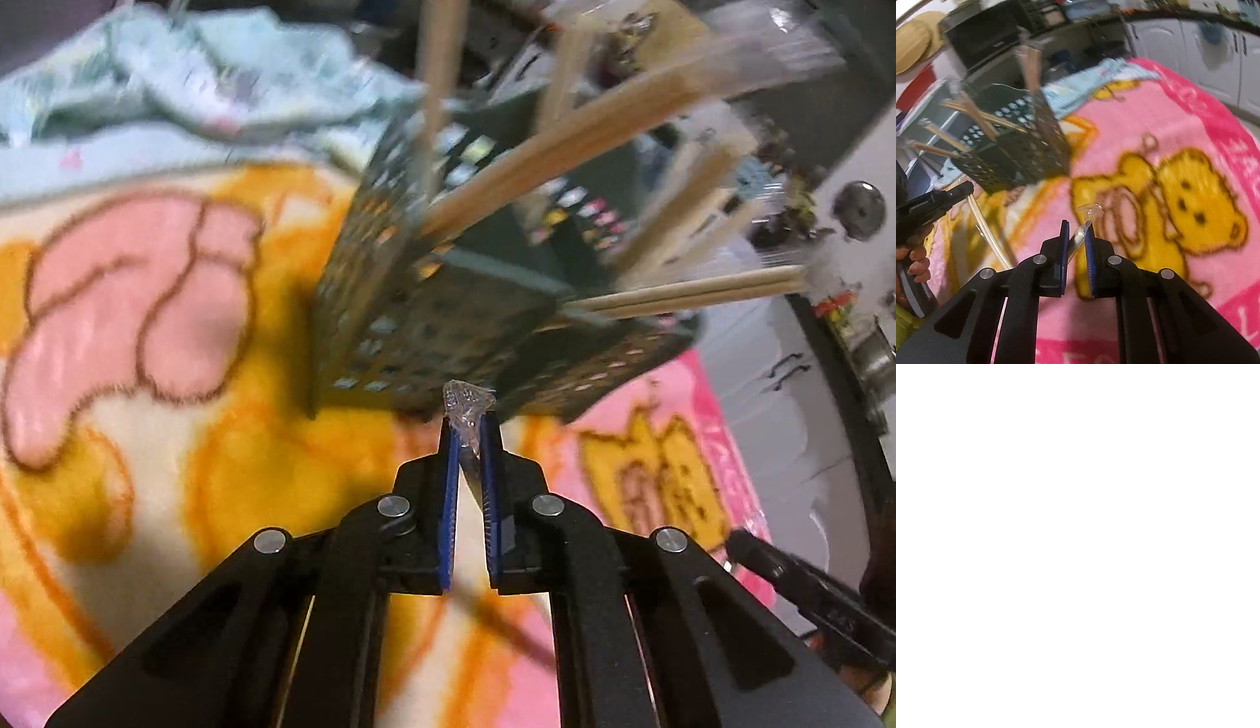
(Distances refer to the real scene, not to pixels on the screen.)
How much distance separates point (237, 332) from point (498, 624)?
19.3 centimetres

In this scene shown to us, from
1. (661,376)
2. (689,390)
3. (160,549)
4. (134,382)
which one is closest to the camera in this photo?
(160,549)

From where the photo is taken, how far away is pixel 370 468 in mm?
180

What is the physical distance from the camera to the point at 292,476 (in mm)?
159

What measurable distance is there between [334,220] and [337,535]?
227 mm

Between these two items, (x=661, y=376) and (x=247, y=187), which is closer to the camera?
(x=247, y=187)

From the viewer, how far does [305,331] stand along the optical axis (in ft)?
0.647

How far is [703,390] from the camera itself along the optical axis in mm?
430

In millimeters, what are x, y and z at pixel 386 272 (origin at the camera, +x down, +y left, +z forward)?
(-29, 19, 122)

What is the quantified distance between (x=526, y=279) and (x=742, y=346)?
1404 mm

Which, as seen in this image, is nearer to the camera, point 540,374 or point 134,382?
point 134,382

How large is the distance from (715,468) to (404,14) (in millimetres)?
1135

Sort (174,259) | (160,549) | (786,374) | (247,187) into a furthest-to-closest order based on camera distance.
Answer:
(786,374) > (247,187) > (174,259) > (160,549)

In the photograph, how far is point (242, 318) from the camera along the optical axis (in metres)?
0.181

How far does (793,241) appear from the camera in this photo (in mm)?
1202

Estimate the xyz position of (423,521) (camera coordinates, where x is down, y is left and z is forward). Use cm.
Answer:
(3.3, 0.5, 7.9)

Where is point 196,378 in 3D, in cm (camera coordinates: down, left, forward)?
(0.8, 11.4, 15.4)

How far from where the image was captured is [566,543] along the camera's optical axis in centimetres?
6.8

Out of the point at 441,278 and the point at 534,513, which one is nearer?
the point at 534,513

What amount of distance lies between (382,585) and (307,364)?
14.3cm

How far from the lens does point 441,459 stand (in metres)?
0.099

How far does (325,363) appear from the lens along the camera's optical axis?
0.545 ft

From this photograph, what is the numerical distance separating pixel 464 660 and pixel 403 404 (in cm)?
13.3
